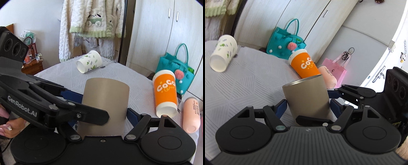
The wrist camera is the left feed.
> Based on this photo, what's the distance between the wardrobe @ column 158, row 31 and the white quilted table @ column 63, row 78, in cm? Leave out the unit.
81.5
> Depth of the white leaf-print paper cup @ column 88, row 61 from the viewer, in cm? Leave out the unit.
32.2
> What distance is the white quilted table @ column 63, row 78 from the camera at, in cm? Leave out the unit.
31.3
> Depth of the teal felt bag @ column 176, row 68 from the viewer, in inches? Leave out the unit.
19.5
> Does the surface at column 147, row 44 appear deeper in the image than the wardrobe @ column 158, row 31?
yes
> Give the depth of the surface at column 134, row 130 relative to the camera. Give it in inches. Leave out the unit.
2.5
